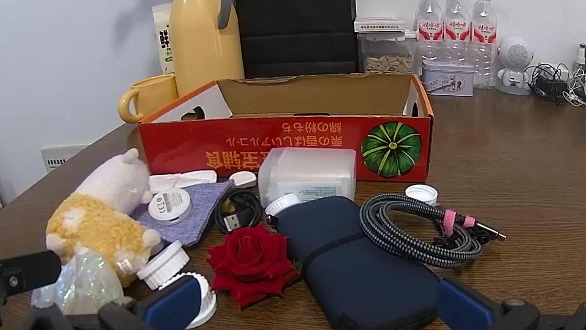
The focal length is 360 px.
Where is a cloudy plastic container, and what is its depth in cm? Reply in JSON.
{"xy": [309, 172], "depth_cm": 30.8}
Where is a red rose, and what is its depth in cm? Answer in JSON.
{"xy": [252, 267], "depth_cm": 22.3}
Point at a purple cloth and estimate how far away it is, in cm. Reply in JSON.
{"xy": [203, 196], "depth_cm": 32.2}
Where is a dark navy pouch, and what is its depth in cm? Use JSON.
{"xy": [374, 296], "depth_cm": 19.7}
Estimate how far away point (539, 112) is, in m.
0.59
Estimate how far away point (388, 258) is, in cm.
21.8
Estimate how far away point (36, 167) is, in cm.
117.3
